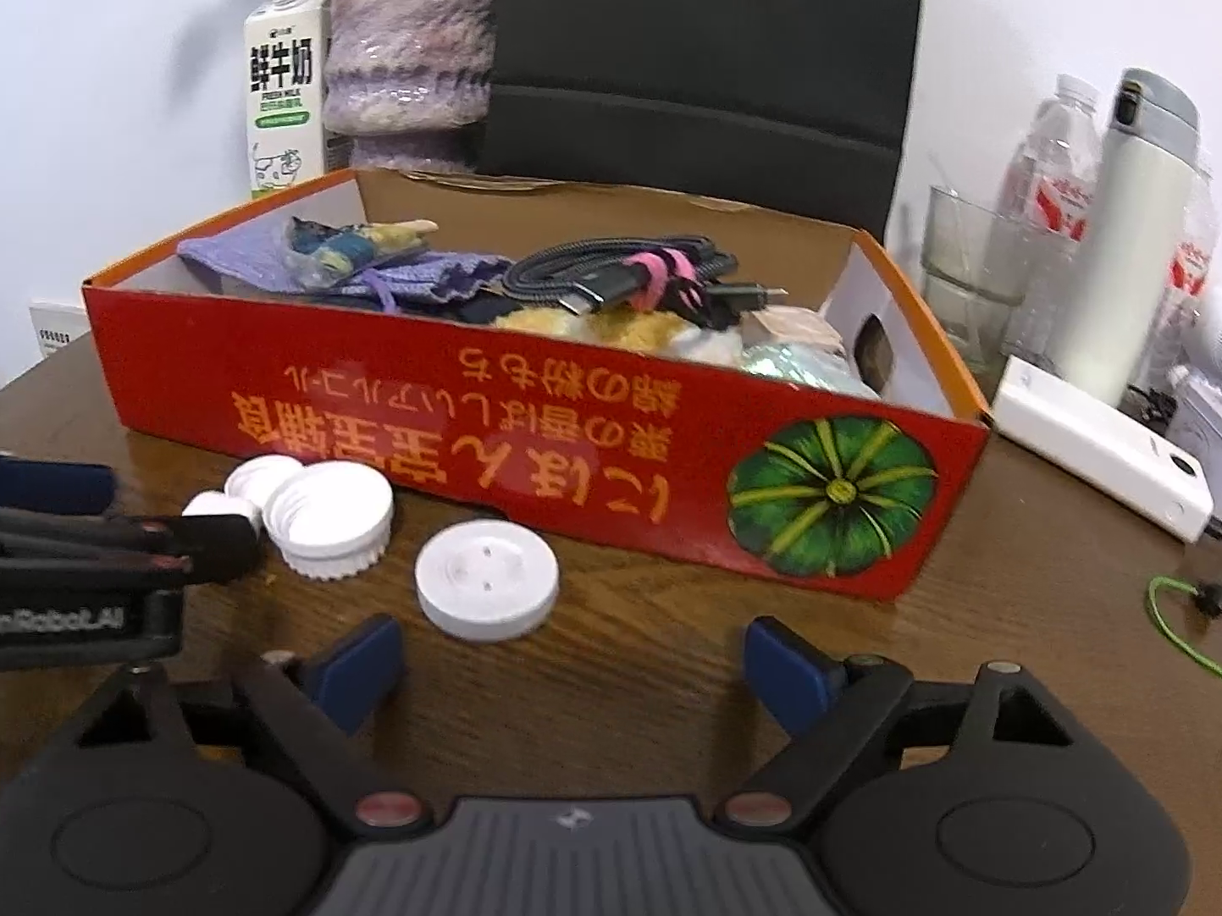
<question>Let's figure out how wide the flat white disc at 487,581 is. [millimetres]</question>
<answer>41 mm</answer>
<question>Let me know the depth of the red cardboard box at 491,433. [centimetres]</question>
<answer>18.0 cm</answer>
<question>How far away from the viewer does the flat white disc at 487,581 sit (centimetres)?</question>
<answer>17.3 cm</answer>
